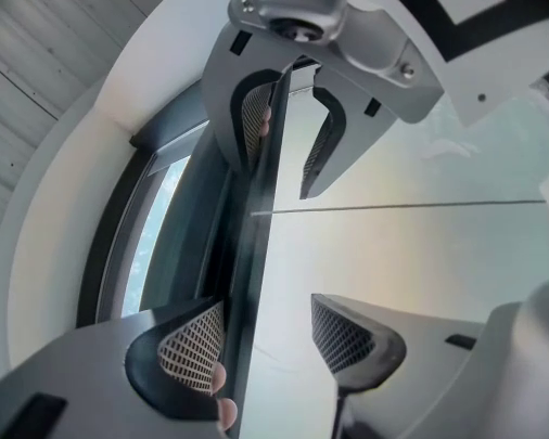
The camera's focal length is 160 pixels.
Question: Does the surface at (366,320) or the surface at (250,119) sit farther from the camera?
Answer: the surface at (250,119)

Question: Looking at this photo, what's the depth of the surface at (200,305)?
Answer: 8.3 cm

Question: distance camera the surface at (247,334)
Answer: 10.1 cm

